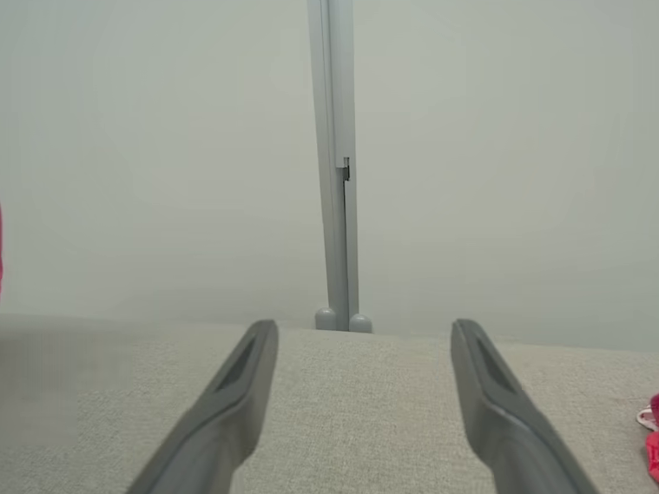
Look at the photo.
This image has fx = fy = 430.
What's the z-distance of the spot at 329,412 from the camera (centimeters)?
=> Looks like 29.2 cm.
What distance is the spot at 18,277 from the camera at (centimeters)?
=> Roughly 91.6 cm.
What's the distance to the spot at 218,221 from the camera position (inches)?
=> Looks like 30.4 in.
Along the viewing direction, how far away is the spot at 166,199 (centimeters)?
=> Maybe 78.0 cm.
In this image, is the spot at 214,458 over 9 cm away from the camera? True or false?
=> false
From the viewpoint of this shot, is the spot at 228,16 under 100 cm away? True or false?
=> true
